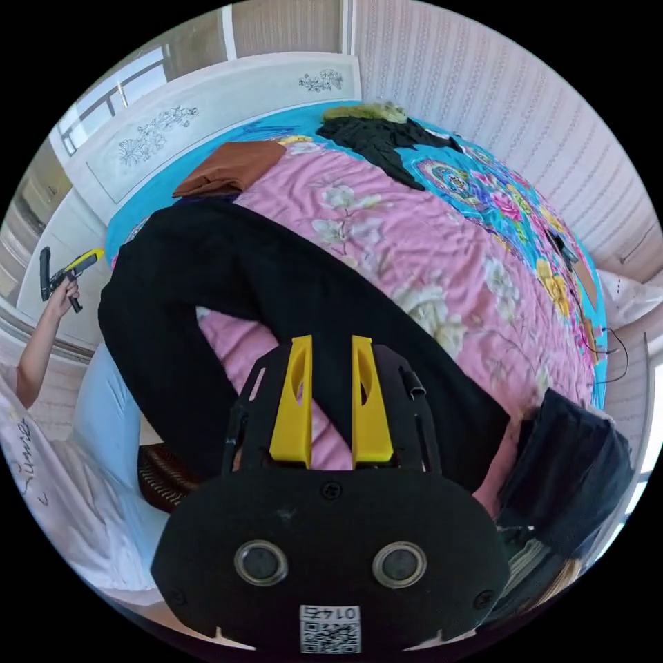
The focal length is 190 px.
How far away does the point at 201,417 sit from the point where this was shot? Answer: 27.7 centimeters.
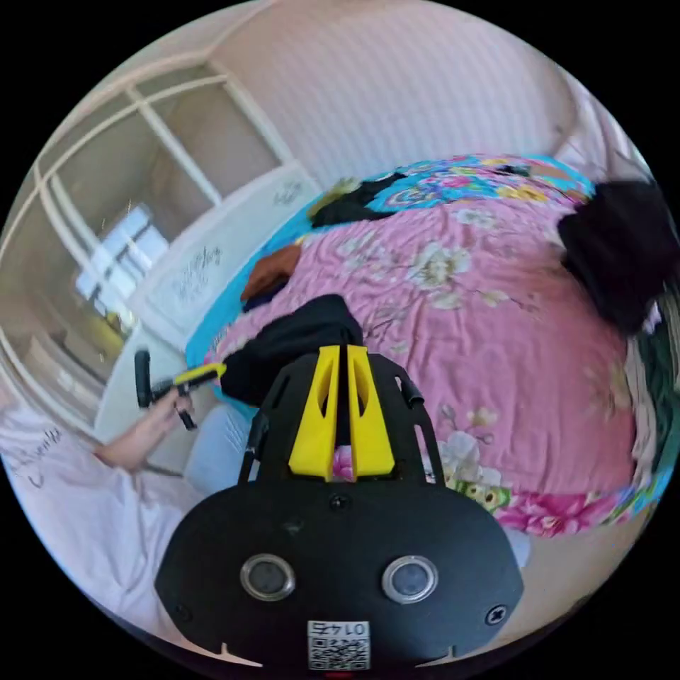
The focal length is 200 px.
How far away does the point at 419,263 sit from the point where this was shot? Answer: 48.9 centimeters.
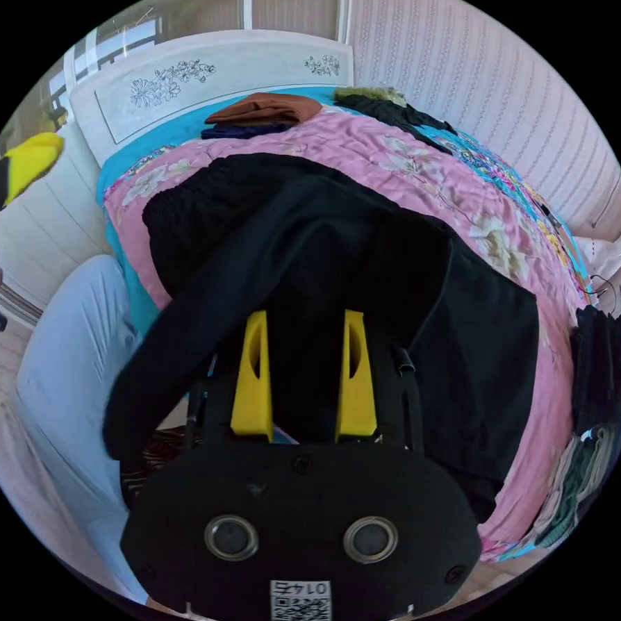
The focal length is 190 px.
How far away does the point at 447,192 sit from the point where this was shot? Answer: 32.3 centimeters.
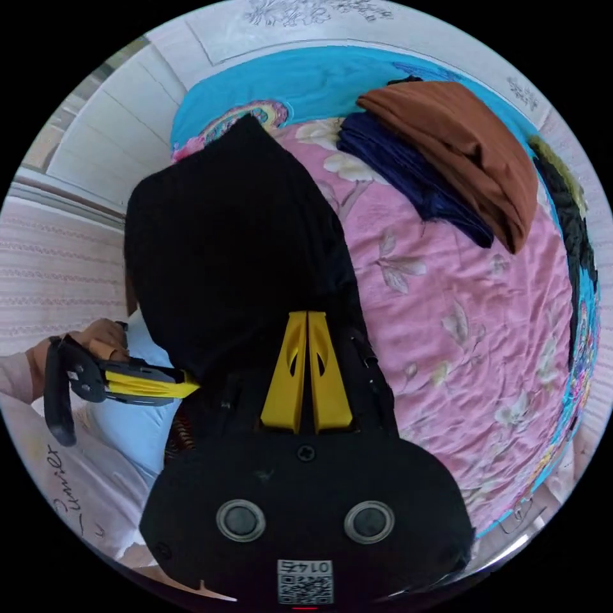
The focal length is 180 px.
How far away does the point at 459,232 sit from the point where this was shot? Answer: 17.8 centimeters.
